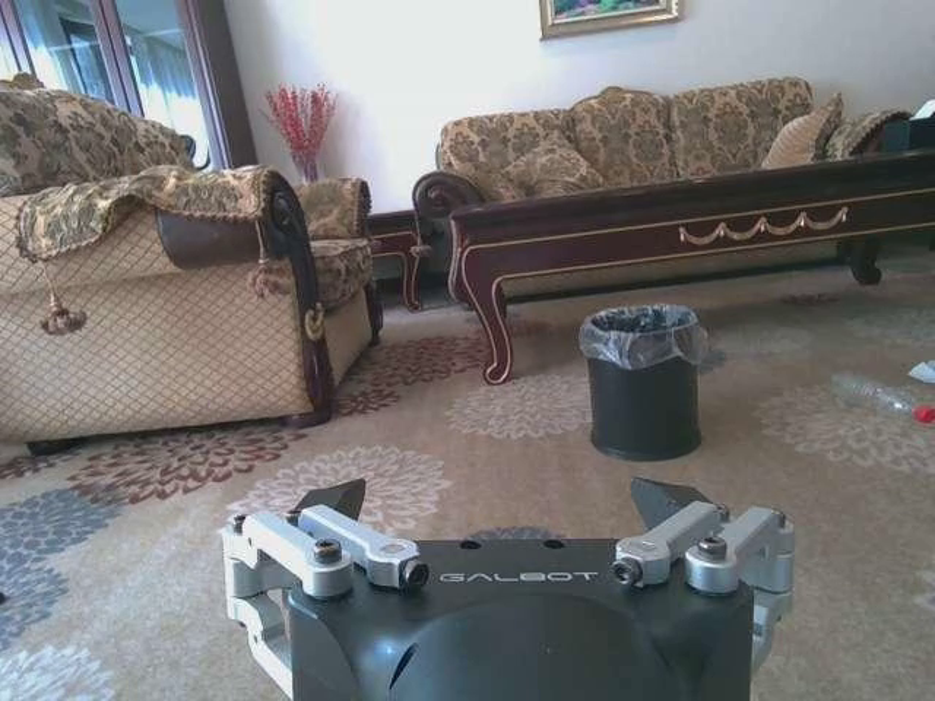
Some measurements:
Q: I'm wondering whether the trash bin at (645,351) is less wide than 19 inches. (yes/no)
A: Yes
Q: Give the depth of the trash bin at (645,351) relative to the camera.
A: About 41.7 inches
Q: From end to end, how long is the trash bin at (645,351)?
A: About 12.3 inches
